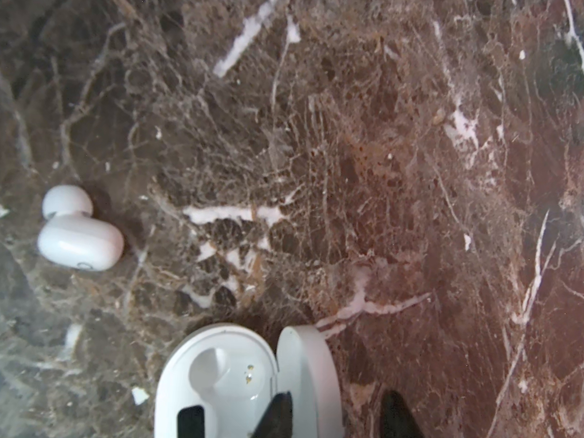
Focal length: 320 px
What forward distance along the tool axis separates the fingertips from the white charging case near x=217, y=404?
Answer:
Something like 1.0 cm.
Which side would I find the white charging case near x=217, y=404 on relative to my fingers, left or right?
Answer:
Left for the white charging case near x=217, y=404.
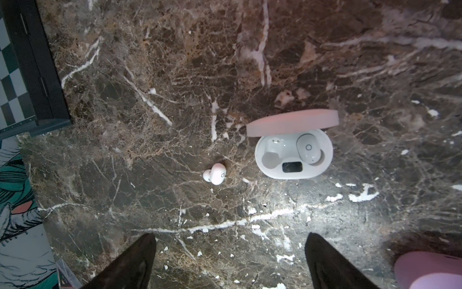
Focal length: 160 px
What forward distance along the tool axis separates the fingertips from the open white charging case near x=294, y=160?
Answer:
Something like 5.3 cm.
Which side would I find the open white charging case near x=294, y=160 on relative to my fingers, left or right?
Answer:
Right for the open white charging case near x=294, y=160.
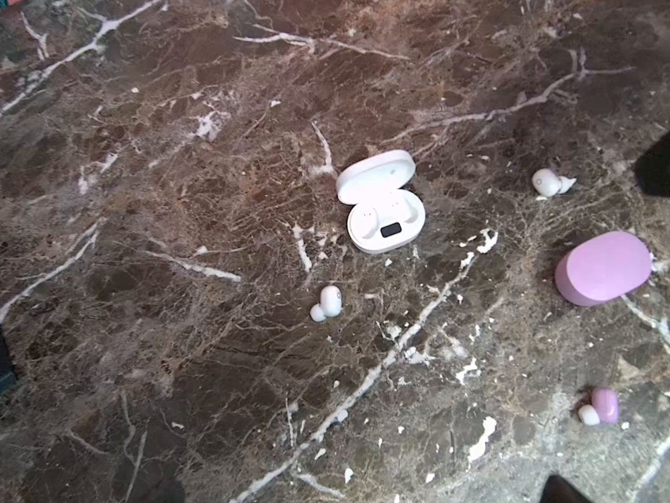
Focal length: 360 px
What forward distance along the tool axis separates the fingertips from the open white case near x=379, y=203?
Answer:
Something like 21.5 cm.
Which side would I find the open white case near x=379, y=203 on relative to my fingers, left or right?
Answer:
Right for the open white case near x=379, y=203.
